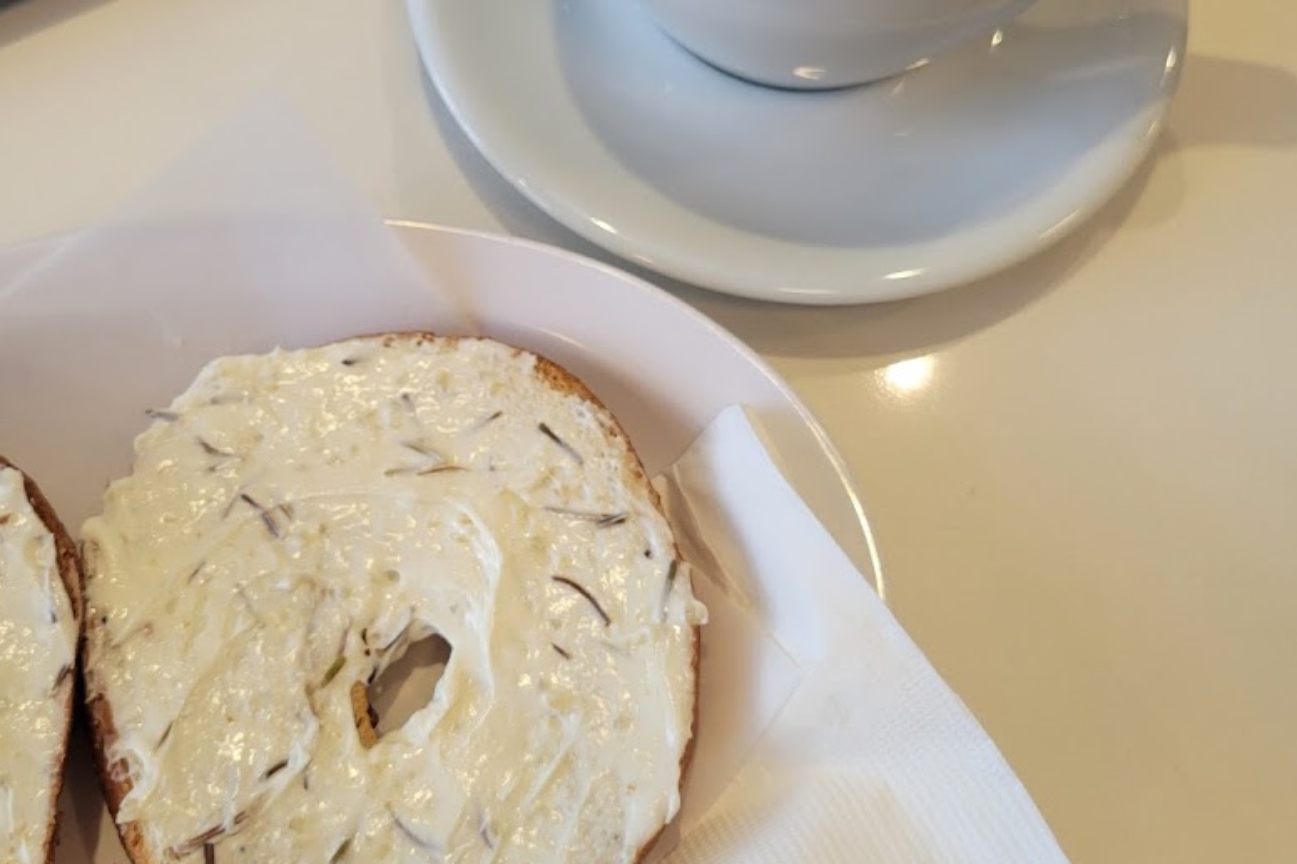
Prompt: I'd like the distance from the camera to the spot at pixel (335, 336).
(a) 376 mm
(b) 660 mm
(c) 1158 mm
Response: (a) 376 mm

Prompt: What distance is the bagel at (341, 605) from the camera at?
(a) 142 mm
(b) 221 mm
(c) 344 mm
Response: (c) 344 mm

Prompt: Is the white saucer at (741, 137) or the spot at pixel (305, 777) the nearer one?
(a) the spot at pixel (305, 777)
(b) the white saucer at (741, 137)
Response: (a) the spot at pixel (305, 777)

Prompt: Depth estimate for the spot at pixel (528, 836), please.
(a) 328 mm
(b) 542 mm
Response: (a) 328 mm

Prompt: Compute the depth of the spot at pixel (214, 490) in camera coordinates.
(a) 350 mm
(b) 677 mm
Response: (a) 350 mm

